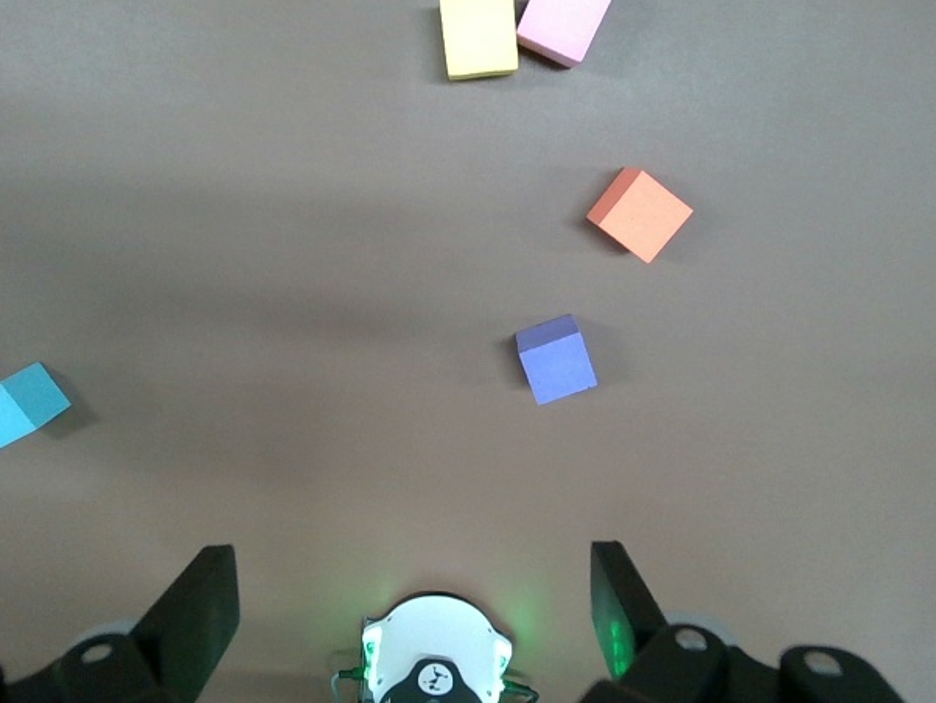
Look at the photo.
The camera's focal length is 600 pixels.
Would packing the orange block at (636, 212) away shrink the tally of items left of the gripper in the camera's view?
no

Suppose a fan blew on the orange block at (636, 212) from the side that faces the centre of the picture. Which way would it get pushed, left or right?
right

